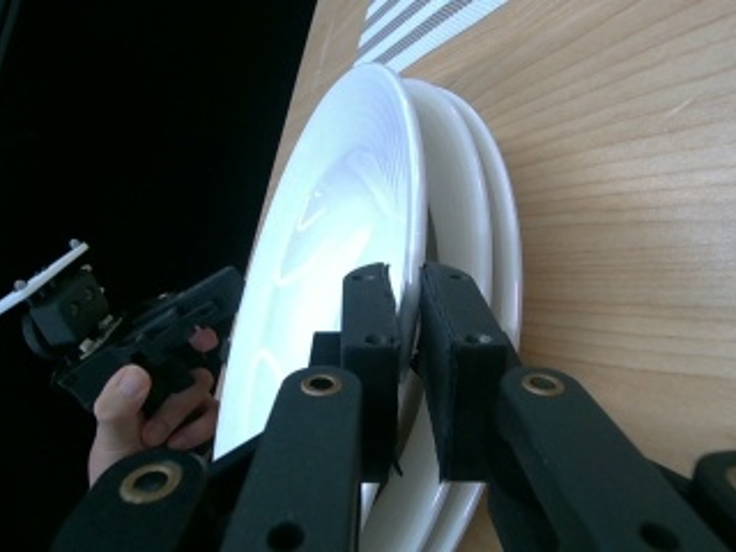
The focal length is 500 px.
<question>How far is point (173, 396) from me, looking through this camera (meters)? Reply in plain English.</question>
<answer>Looking through the camera, point (173, 396) is about 0.316 m away.</answer>
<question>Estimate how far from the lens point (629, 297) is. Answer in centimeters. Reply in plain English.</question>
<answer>The distance between the lens and point (629, 297) is 13.5 cm.</answer>
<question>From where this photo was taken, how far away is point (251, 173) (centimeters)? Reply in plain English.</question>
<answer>From where the picture was taken, point (251, 173) is about 121.0 cm away.</answer>
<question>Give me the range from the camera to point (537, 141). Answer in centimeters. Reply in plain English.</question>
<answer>Point (537, 141) lies at roughly 18.1 cm from the camera.</answer>
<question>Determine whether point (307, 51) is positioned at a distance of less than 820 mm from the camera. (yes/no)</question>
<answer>Yes</answer>
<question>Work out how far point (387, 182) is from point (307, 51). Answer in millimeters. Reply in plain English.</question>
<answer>The real-world distance between point (387, 182) and point (307, 51) is approximately 384 mm.</answer>
